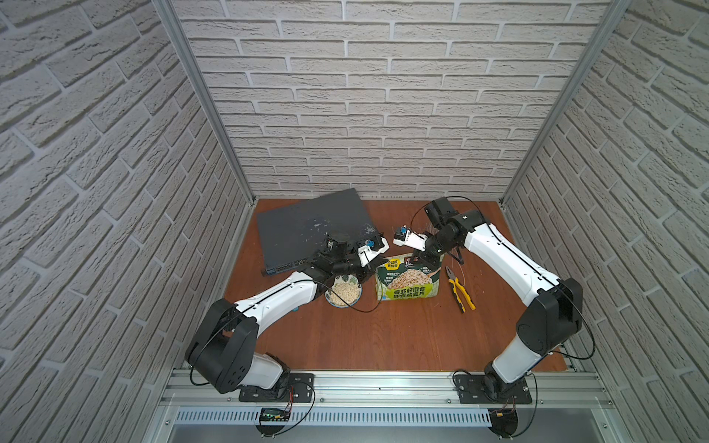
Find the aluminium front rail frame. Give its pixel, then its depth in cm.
(220, 392), 42.2 cm
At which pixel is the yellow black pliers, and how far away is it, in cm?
(454, 282), 95.4 cm
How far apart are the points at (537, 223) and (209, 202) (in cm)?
123.1
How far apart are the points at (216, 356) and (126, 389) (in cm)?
40.2
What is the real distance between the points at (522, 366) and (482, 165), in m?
0.800
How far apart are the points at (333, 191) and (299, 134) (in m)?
0.301
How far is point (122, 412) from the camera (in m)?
0.618
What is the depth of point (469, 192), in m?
1.252
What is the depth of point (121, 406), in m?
0.613
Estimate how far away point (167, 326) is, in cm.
75.5
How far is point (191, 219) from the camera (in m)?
0.846
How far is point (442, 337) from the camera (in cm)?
85.3
